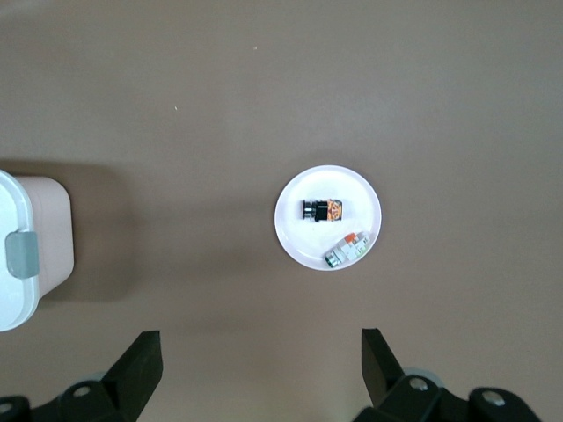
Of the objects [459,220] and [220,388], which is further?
[220,388]

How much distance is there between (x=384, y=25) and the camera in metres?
0.556

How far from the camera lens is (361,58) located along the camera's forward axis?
22.26 inches

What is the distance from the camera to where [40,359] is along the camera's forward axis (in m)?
0.663

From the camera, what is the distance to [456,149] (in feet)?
1.921

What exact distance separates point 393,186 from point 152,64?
18.28 inches

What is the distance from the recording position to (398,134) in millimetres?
584

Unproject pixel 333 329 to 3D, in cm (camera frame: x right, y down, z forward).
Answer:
(9.5, 22.1, 64.1)

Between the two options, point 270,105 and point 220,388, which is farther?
point 220,388

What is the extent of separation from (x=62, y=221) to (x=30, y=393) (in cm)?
38.2

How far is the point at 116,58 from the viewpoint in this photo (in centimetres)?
57.3

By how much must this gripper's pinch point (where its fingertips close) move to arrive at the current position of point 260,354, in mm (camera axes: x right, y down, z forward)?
(-33, 214, 488)

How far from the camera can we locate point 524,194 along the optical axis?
595 millimetres

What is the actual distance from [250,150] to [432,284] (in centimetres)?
41.1

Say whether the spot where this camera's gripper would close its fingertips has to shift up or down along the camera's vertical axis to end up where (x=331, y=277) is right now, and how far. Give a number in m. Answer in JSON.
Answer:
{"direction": "down", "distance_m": 0.060}

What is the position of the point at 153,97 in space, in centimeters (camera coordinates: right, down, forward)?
(-22.3, -19.8, 58.2)

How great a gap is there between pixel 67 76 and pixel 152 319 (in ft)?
1.510

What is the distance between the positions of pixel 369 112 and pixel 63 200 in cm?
54.7

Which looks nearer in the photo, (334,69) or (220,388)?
(334,69)

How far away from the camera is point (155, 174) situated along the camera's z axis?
0.602 meters

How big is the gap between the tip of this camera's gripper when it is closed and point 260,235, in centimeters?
45.4

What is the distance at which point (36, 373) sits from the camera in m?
0.667

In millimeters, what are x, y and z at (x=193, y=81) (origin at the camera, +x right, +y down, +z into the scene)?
(-154, -223, 576)

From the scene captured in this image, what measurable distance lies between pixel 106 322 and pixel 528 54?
0.888 meters

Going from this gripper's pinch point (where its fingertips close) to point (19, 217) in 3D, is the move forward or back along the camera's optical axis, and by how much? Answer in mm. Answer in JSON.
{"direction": "forward", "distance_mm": 299}
